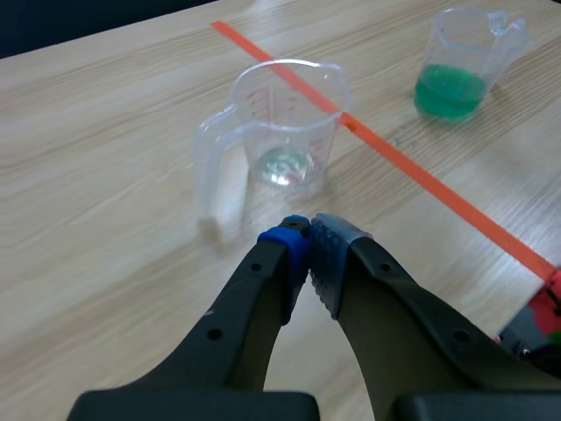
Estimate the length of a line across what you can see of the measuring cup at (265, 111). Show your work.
Actual size ≈ 11.5 cm
Edges: (255, 66), (284, 190)
Size in the image = √((284 − 255)² + (190 − 66)²) = 127 px
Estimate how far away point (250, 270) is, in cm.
8.8
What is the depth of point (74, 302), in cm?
25.2
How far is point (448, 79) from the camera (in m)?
0.360
